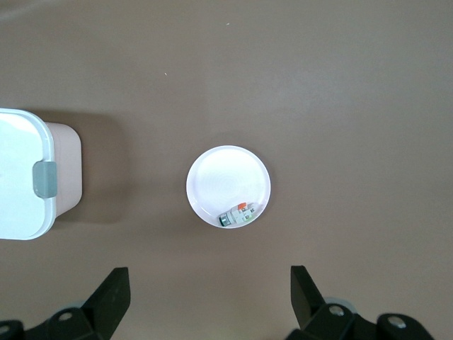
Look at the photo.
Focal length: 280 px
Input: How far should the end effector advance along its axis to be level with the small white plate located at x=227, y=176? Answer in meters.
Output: 0.442 m
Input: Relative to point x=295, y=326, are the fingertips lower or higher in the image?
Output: higher
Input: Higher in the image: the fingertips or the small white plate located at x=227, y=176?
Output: the small white plate located at x=227, y=176
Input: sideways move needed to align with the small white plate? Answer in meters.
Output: 0.013 m to the right
